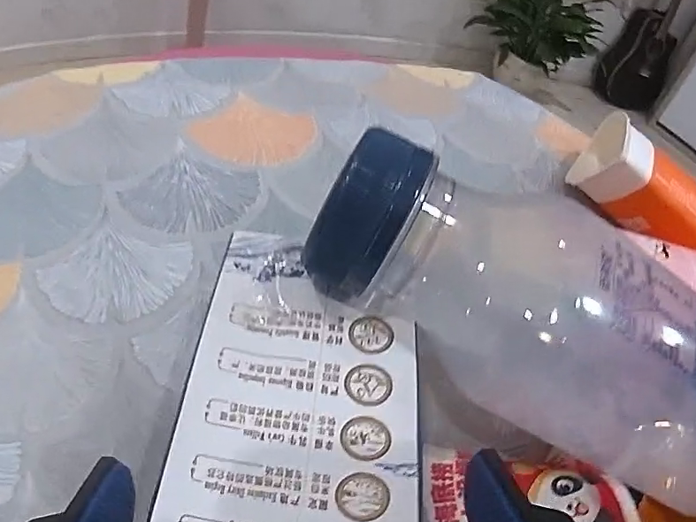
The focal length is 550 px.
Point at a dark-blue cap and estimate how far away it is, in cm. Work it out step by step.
Pixel: (369, 206)
Opposite edges: (327, 198), (400, 235)
Apparent size = √((400 − 327)² + (235 − 198)²) = 82 px
Actual size ≈ 1.8 cm
Distance from the camera = focal length × actual size / apparent size = 550 × 1.8 / 82 = 12.1 cm
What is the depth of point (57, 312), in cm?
17.0
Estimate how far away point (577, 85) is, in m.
2.076
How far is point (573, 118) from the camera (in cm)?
187.1
